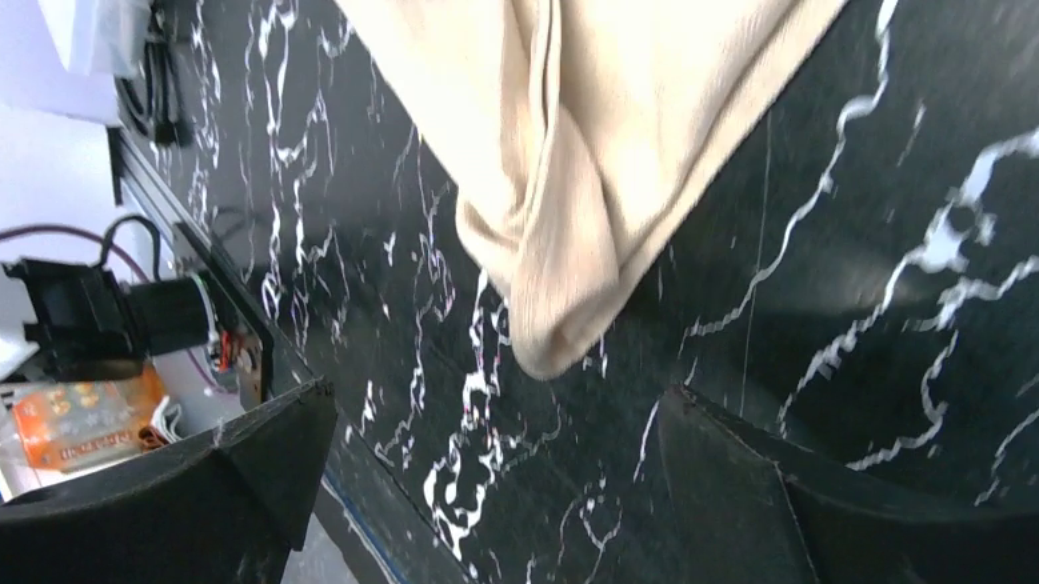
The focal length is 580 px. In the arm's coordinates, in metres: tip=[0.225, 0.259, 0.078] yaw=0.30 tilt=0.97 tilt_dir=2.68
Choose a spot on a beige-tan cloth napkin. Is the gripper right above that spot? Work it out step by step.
Beige-tan cloth napkin: at (586, 103)
Going straight down, the gripper lands at: (636, 343)
Error right in the image ≈ -0.012 m
Error up in the image ≈ 0.075 m
Image right, in the arm's axes = (cos(yaw), sin(yaw)) = (cos(0.30), sin(0.30)) = (0.955, 0.296)
Image up, in the arm's axes = (-sin(yaw), cos(yaw)) = (-0.296, 0.955)
Move = error right × image right + error up × image up = -0.012 × (0.955, 0.296) + 0.075 × (-0.296, 0.955) = (-0.034, 0.068) m
Target = tip + move = (0.225, 0.259) + (-0.034, 0.068) = (0.191, 0.327) m
Distance to move = √((-0.034)² + 0.068²) = 0.076 m
Lined up (within 0.02 m)? 0.076 ≥ 0.02, so no
